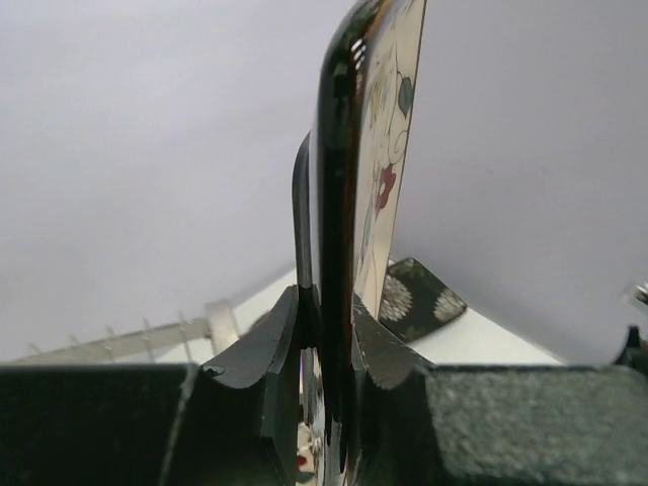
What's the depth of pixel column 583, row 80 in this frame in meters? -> roughly 0.633m
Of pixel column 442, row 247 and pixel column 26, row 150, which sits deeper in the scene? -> pixel column 442, row 247
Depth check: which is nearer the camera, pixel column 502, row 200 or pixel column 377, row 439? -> pixel column 377, row 439
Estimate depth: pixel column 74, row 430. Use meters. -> roughly 0.031m
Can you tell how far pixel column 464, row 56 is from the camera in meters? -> roughly 0.744m
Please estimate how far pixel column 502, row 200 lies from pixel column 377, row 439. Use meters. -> roughly 0.844m
